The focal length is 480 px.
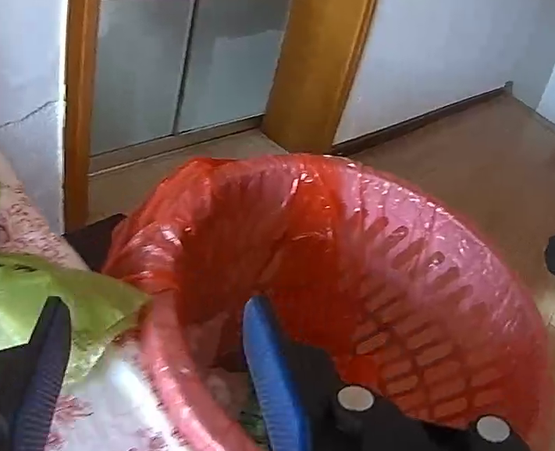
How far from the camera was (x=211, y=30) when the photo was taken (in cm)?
137.9

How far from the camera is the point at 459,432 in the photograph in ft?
0.267

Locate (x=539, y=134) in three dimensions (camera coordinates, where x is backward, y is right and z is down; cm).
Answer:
(-312.7, 198.0, -60.6)

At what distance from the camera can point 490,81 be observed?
2983mm

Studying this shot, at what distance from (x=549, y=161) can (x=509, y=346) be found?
2971mm

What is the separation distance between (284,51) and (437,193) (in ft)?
2.760

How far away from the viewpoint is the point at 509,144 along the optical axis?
8.848ft

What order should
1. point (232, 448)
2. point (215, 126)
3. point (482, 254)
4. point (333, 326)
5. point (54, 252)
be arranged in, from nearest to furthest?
point (232, 448) → point (54, 252) → point (482, 254) → point (333, 326) → point (215, 126)

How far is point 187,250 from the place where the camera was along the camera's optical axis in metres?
0.267

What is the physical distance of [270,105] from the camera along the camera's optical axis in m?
1.770

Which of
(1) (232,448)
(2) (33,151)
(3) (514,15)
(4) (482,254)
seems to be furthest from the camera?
(3) (514,15)

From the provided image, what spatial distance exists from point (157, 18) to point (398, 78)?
106.2 cm

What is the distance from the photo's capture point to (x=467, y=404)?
1.098 ft

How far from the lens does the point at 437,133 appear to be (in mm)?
2423

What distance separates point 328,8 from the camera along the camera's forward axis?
145.3 centimetres

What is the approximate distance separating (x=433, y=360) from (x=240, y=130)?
149.1cm

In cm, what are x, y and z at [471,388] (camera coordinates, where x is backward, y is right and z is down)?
(-34.0, 15.7, 12.6)

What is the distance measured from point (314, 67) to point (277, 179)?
1329mm

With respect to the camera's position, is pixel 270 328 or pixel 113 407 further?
pixel 113 407

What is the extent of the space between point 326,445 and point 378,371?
38.8 centimetres

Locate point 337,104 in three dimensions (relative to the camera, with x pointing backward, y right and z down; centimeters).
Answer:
(-158.7, 21.3, -40.2)

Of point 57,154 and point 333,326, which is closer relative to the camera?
point 333,326

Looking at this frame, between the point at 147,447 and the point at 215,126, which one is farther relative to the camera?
the point at 215,126
